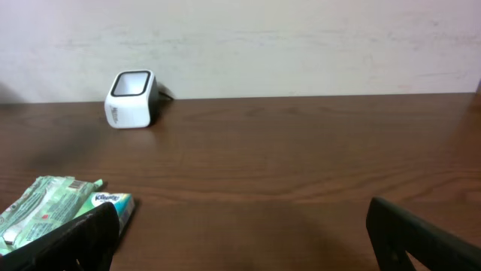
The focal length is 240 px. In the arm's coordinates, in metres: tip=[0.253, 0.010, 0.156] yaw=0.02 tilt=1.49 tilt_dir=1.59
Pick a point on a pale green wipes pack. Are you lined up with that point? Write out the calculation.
Pale green wipes pack: pixel (49, 203)
Where the gripper would land if it went straight down: below the image
Gap right in the image ≈ -0.230 m
Gap up in the image ≈ 0.143 m
Image right, in the arm's axes = (cos(yaw), sin(yaw)) = (cos(0.02), sin(0.02)) = (1.000, 0.020)
Image up, in the arm's axes = (-sin(yaw), cos(yaw)) = (-0.020, 1.000)
Move = gap right × image right + gap up × image up = -0.230 × (1.000, 0.020) + 0.143 × (-0.020, 1.000) = (-0.233, 0.138) m
Target = tip + move = (0.253, 0.010) + (-0.233, 0.138) = (0.020, 0.148) m
Distance to move = √((-0.233)² + 0.138²) = 0.271 m
Lined up (within 0.02 m)? 0.271 ≥ 0.02, so no
